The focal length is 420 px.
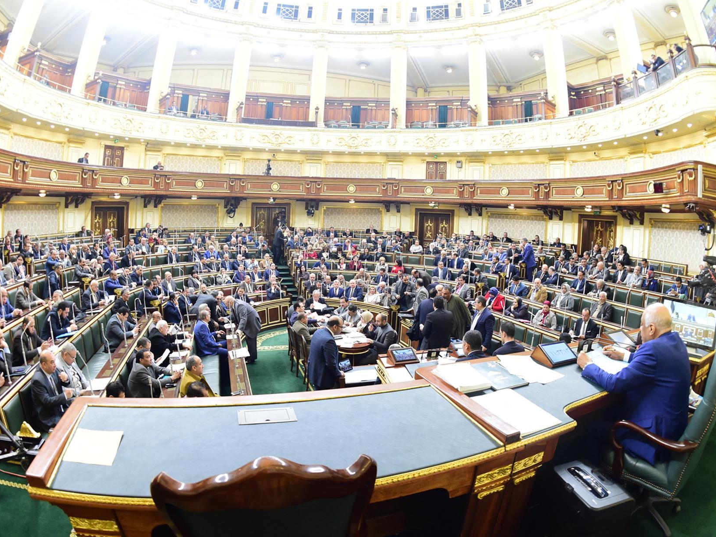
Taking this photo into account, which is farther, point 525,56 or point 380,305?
point 525,56

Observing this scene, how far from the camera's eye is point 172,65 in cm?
2166

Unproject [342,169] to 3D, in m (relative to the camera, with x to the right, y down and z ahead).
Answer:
(-0.74, -5.00, 21.28)

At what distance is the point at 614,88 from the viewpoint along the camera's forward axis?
14.5 metres

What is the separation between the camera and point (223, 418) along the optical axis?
1910mm

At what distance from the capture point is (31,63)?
57.6ft

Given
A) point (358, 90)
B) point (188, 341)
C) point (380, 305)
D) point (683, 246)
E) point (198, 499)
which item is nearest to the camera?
point (198, 499)

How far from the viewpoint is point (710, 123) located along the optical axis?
1131cm

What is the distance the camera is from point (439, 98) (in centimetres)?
2261

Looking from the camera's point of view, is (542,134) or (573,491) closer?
(573,491)

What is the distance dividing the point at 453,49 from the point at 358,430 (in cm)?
2356

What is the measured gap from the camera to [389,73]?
81.7ft

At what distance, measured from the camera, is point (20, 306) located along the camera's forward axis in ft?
24.1

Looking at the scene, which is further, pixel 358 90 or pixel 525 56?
pixel 358 90

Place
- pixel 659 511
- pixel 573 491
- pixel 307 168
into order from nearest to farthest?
pixel 573 491, pixel 659 511, pixel 307 168

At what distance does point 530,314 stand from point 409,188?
12.1m

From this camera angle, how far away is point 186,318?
8.54 meters

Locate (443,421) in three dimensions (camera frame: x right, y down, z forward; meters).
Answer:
(0.42, 0.74, 1.99)

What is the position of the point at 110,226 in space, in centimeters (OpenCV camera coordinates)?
(-1064, -178, 1836)

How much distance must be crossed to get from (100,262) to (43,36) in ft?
52.2

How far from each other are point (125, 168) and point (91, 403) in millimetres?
17875

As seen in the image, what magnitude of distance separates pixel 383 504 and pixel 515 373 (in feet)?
3.91

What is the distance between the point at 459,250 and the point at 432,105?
1078cm
